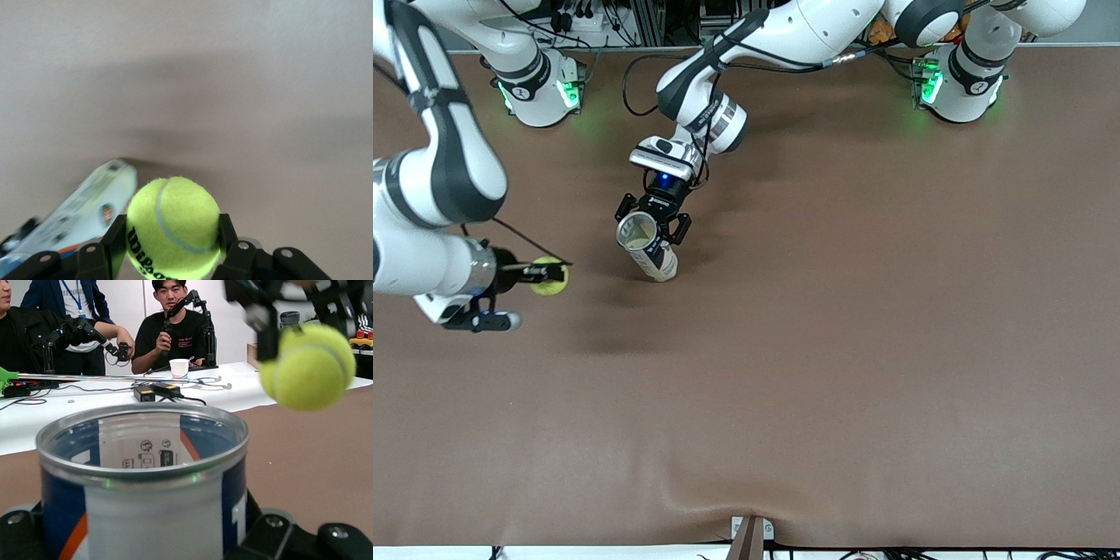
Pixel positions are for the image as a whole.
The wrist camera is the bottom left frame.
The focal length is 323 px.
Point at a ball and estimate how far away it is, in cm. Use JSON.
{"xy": [308, 365], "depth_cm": 25.0}
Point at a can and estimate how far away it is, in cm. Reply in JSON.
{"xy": [142, 489], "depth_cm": 8.6}
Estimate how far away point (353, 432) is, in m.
0.635
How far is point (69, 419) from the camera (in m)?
0.136
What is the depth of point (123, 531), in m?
0.087
